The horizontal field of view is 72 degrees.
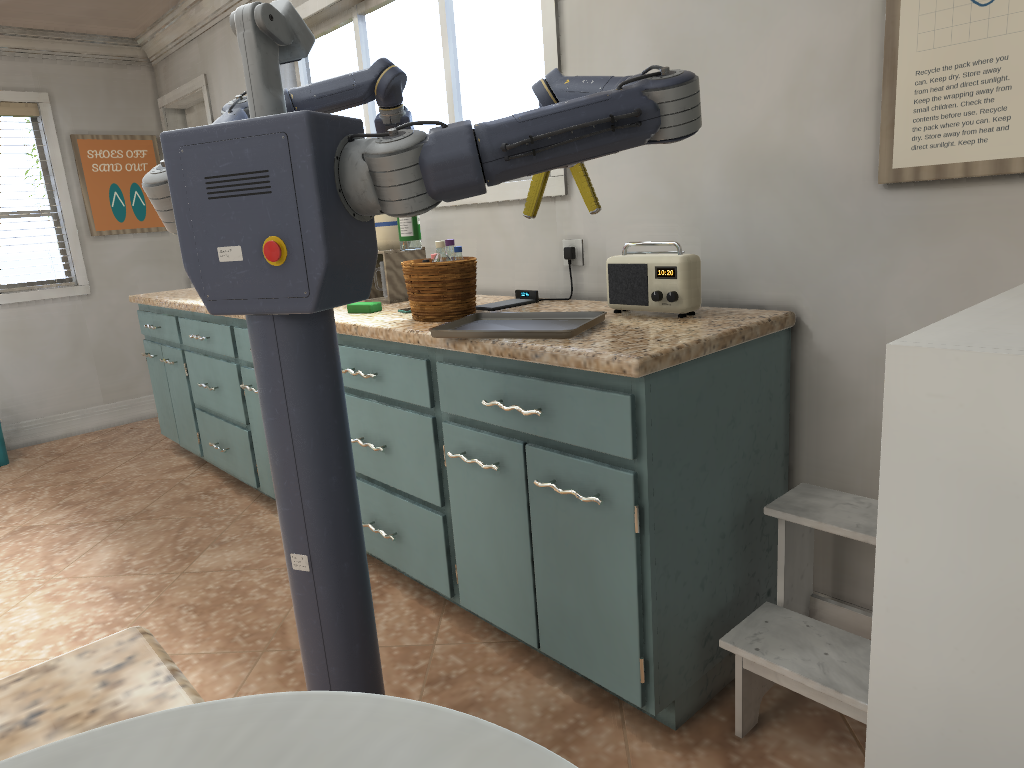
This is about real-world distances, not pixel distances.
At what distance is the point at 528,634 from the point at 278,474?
884 mm

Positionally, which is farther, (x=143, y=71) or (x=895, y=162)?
(x=143, y=71)

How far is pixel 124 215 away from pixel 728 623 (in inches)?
178.56

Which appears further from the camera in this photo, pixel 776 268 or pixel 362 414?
pixel 362 414

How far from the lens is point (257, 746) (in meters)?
0.08

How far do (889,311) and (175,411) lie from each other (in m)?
3.46

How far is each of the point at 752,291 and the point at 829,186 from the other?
12.39 inches

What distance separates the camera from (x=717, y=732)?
64.26 inches

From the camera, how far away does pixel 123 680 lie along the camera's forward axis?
482 mm

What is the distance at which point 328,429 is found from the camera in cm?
124.9

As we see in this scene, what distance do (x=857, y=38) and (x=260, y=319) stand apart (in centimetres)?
137.6

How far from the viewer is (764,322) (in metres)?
1.66

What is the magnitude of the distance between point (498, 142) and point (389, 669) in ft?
4.85

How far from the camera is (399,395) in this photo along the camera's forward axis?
81.00 inches

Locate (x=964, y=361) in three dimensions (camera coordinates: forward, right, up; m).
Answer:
(0.635, 0.406, 0.020)

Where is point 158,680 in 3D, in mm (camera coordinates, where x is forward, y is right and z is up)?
(479, -239, -201)

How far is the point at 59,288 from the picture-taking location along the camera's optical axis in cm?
444.3

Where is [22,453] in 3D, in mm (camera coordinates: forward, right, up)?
(4292, -2971, -422)

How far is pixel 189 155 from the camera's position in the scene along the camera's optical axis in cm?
115.0

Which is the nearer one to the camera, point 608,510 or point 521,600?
point 608,510

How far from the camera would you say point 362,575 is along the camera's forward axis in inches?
53.04

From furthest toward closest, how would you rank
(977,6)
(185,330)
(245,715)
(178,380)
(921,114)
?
(178,380)
(185,330)
(921,114)
(977,6)
(245,715)

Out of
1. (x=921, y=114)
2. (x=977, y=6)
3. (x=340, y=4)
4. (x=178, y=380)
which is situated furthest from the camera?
(x=178, y=380)
